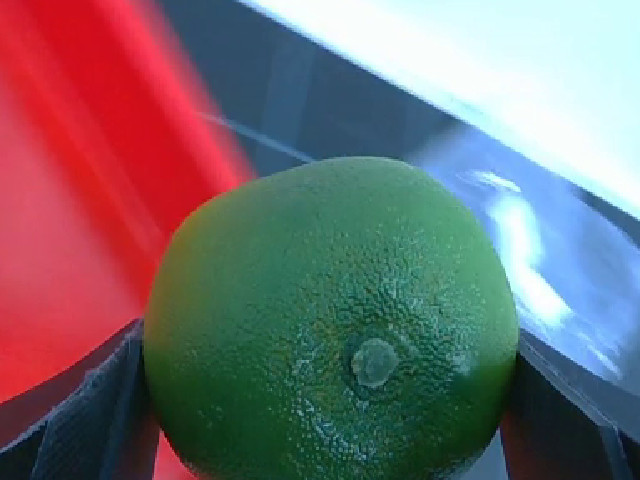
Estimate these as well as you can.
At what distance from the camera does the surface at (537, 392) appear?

about 113 mm

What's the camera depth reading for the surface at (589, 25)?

about 408 mm

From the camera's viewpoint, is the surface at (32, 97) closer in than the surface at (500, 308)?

no

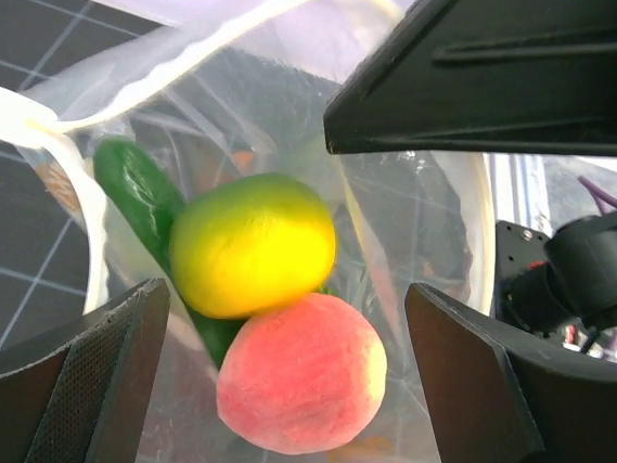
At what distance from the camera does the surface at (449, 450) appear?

about 111 mm

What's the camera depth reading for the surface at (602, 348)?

about 443 mm

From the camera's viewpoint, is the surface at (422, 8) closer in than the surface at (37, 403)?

no

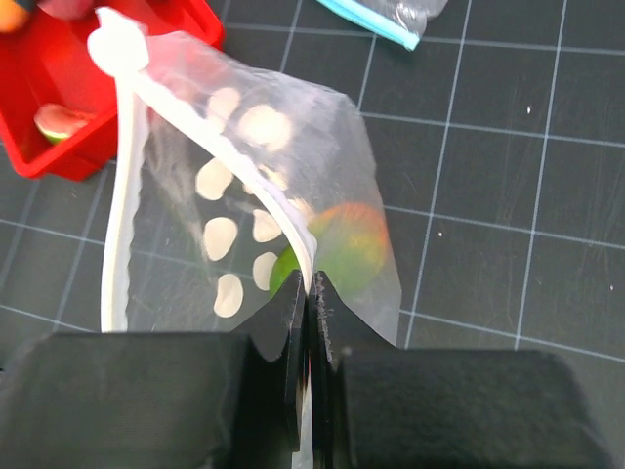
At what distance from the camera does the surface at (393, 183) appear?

about 432 mm

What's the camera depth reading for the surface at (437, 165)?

about 427 mm

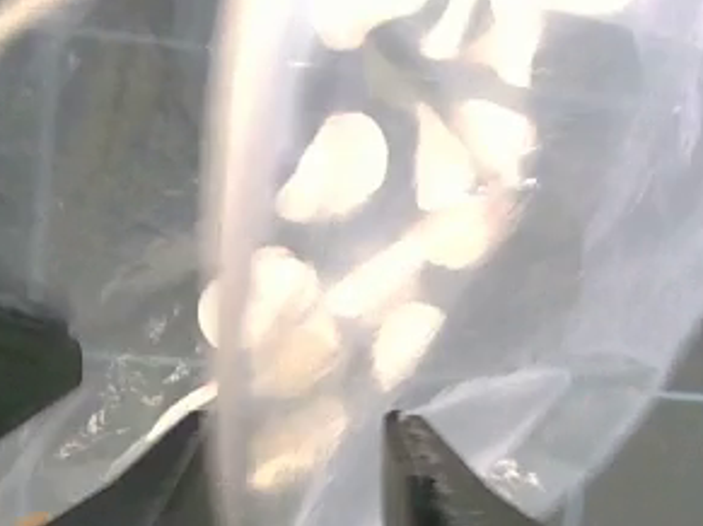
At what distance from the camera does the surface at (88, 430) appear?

about 327 mm

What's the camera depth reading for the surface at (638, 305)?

about 349 mm

